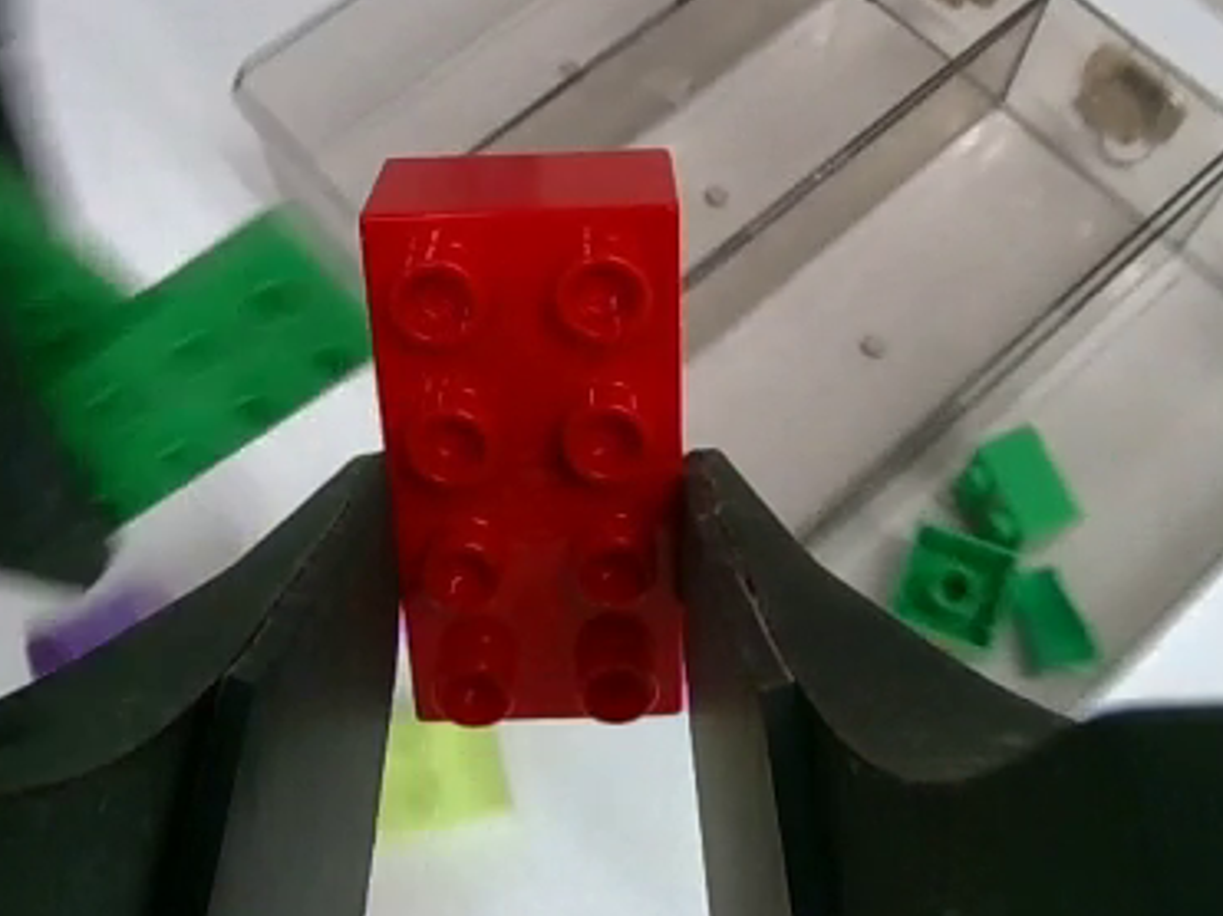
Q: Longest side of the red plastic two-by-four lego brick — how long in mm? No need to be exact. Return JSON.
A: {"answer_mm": 62}
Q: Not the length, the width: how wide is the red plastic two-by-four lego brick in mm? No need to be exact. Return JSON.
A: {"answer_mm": 32}
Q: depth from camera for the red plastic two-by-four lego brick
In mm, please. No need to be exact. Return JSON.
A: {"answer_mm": 139}
